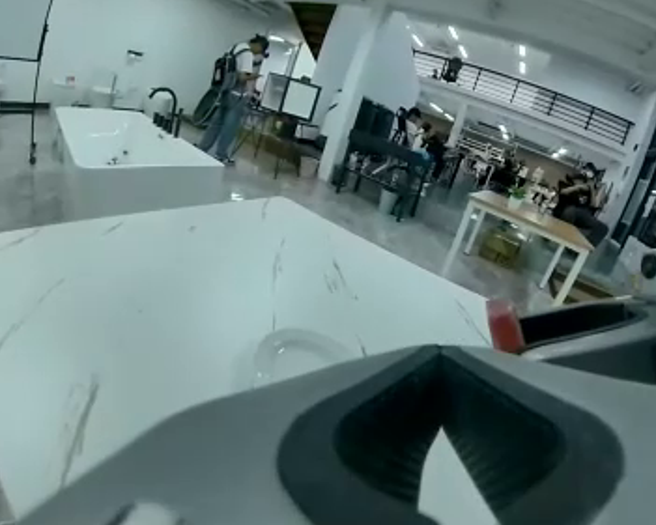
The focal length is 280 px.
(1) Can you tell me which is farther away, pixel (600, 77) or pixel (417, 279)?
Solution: Pixel (600, 77).
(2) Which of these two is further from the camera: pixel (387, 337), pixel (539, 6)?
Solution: Pixel (539, 6).
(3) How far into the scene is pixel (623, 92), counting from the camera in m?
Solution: 2.33 meters.
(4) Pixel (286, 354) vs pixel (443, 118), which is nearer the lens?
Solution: Pixel (286, 354).
